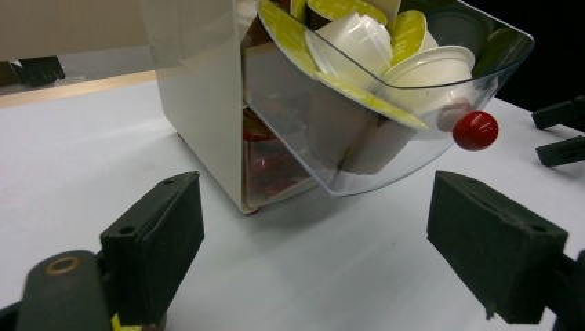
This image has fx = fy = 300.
lens-to-pixel (15, 18) distance: 121 centimeters.
measured distance pixel (389, 204) to pixel (442, 28): 14 centimeters.
pixel (127, 262) camera distance: 6 centimeters.
pixel (389, 204) depth from viewpoint: 26 centimeters.
dist pixel (127, 262) to pixel (15, 18): 169 centimeters.
range to pixel (489, 39): 17 centimeters.
pixel (207, 239) distance from viewpoint: 22 centimeters.
